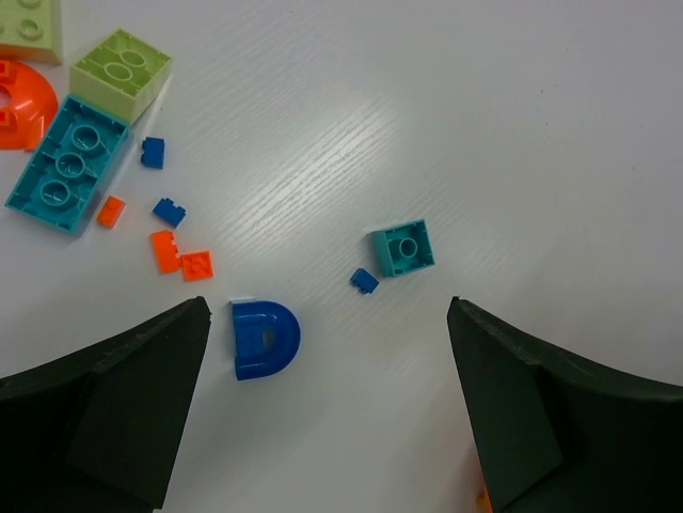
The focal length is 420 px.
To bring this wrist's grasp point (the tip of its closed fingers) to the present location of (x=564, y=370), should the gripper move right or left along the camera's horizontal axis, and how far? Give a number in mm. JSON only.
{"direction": "right", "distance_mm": 49}

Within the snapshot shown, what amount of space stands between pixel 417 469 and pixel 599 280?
22.1 cm

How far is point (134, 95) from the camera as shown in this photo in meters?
0.214

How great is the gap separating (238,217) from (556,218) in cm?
25.4

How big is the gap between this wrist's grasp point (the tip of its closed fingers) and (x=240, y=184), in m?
0.139

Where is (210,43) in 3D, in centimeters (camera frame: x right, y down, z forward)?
(-8.2, -13.0, 25.3)

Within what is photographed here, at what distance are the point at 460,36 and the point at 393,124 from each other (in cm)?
9.2

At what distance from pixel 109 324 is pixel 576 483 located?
0.237m

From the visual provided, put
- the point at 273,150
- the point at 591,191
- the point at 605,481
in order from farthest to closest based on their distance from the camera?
the point at 591,191 > the point at 273,150 > the point at 605,481

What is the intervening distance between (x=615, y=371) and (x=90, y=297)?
24.6 centimetres

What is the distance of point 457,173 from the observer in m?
0.310

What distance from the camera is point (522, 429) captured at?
8.9 cm

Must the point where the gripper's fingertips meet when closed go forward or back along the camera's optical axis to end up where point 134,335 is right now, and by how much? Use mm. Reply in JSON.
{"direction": "back", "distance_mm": 42}

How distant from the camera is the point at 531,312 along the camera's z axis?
1.092 ft

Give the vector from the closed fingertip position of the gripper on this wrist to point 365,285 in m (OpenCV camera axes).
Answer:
(0.020, 0.001, 0.130)

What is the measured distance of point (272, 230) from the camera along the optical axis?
265mm

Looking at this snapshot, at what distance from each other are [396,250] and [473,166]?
99 mm

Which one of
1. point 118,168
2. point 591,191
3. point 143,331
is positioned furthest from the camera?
point 591,191

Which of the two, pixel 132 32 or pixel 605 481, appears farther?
pixel 132 32

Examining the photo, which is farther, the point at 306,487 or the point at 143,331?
the point at 306,487

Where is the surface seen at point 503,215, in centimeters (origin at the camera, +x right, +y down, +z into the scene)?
(12.2, -3.2, 32.4)

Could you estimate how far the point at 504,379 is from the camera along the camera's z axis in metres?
0.098

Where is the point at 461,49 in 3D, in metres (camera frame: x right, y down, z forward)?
(0.087, -0.156, 0.312)

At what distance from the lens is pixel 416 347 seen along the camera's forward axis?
0.298m

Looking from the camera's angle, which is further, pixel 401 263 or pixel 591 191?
pixel 591 191

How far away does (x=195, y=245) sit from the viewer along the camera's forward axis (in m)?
0.250

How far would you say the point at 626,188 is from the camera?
14.54 inches
